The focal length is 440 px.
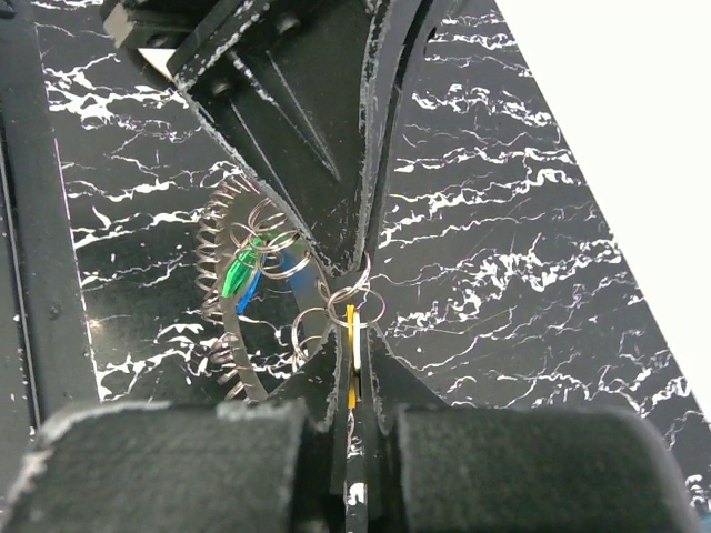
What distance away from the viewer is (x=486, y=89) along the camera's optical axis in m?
0.673

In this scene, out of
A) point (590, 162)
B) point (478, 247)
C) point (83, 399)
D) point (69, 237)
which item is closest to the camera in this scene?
point (83, 399)

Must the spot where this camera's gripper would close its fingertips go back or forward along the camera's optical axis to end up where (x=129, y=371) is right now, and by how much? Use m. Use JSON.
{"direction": "forward", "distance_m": 0.196}

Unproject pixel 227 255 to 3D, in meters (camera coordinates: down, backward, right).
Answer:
(-0.014, -0.408, -0.124)

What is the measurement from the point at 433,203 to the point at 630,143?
1.095 ft

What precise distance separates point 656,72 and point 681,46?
3.8cm

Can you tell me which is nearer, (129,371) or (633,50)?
(129,371)

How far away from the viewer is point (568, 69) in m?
0.693

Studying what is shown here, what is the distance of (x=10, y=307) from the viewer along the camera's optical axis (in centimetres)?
32.6

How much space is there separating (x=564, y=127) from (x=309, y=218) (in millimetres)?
705

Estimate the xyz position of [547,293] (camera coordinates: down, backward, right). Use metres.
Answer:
(0.029, -0.565, 0.244)

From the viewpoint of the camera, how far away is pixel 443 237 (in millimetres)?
529

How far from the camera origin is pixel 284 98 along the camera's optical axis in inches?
5.23

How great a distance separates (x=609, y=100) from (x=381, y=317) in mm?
502

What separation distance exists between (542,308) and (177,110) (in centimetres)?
48.4

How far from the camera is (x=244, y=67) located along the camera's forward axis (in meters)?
0.126

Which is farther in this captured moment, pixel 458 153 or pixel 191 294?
pixel 458 153

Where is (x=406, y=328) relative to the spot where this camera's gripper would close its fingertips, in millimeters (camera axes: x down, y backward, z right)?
(41, -312, 51)

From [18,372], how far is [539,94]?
0.785 metres

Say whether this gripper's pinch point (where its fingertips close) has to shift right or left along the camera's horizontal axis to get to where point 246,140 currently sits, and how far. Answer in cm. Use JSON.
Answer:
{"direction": "left", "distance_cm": 3.5}

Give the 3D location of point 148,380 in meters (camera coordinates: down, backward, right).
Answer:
(0.088, -0.348, -0.170)

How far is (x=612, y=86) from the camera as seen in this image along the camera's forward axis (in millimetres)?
638

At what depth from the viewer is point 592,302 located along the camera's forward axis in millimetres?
595

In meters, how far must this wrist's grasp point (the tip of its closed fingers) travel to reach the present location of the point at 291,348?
0.267

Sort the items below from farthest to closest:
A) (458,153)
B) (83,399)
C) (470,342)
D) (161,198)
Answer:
(458,153) > (470,342) > (161,198) > (83,399)

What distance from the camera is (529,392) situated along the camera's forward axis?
497 mm
